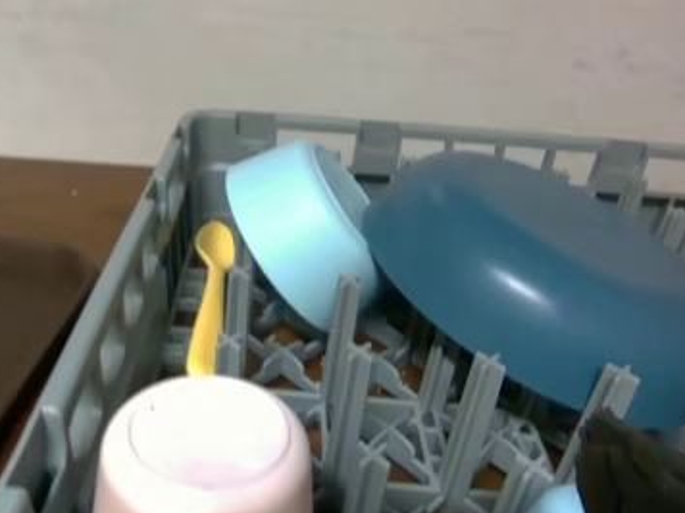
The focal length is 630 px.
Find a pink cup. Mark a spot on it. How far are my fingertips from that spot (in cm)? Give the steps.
Where the fingertips would meet: at (256, 475), depth ≈ 9.5 cm
Pink cup: at (201, 506), depth ≈ 14.9 cm
Ahead = object depth - fingertip depth = 14.9 - 9.5 = 5.4 cm
Right of the fingertips ≈ -1.3 cm
Down from the fingertips ≈ 2.7 cm
Distance = √(ahead² + right² + down²) = √(5.4² + (-1.3)² + 2.7²) = 6.2 cm
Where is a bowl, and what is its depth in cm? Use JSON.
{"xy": [530, 269], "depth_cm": 28.0}
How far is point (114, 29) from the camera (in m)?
0.568
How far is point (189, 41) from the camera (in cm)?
57.0
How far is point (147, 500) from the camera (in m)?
0.151
